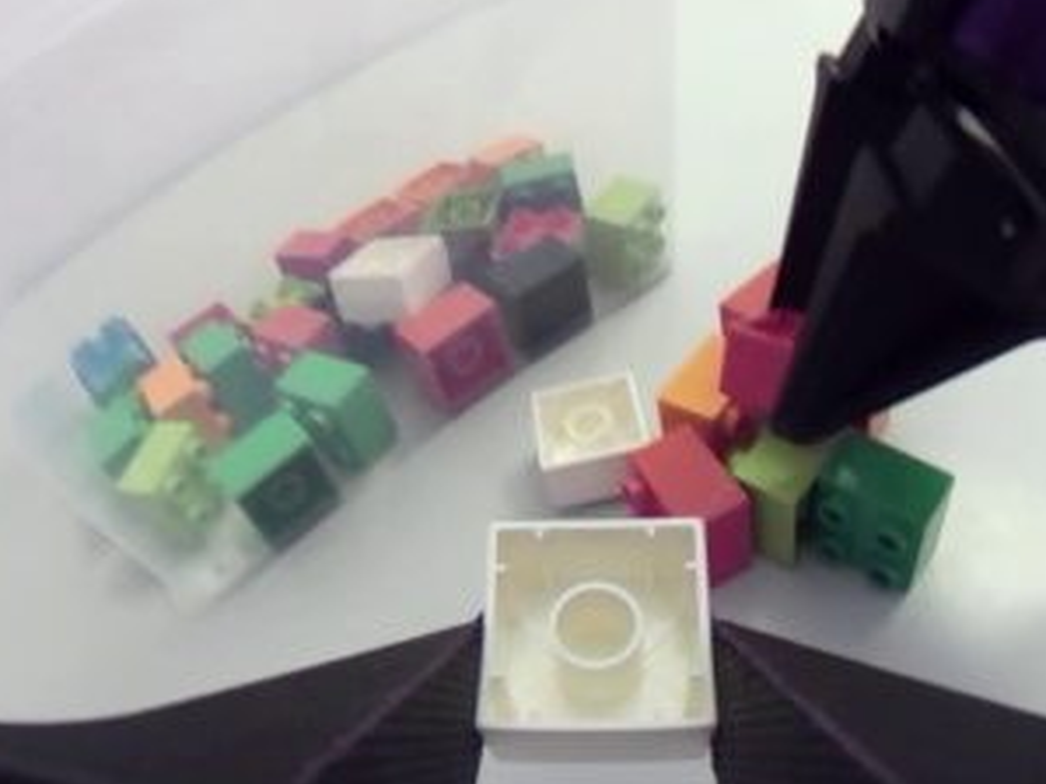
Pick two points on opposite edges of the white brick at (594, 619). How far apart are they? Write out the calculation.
Real size ≈ 2.9 cm
Endpoints: (592, 524), (597, 731)
Size in the image = √((597 − 592)² + (731 − 524)²) = 207 px
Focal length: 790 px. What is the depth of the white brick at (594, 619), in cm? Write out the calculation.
Distance = focal length × real size / size in the image = 790 × 2.9 / 207 = 11.1 cm
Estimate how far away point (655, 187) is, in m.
0.281
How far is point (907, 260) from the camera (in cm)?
14.3
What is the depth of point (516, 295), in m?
0.261
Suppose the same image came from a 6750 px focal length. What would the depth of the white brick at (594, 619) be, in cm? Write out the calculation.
Distance = focal length × real size / size in the image = 6750 × 2.9 / 207 = 94.6 cm
